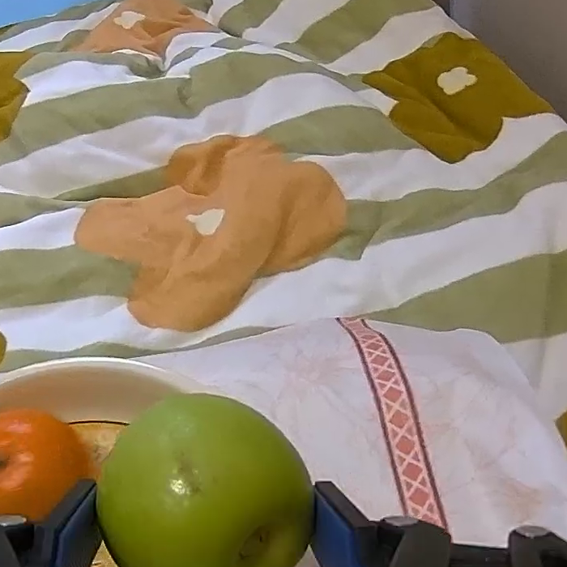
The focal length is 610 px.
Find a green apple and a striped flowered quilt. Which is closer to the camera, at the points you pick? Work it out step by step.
Green apple: at (202, 489), depth ≈ 11.6 cm
Striped flowered quilt: at (270, 138), depth ≈ 65.2 cm
Compare the depths: 11.6 < 65.2
Answer: green apple
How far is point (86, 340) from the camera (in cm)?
56.0
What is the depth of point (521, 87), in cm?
60.9
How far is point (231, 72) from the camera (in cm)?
70.2
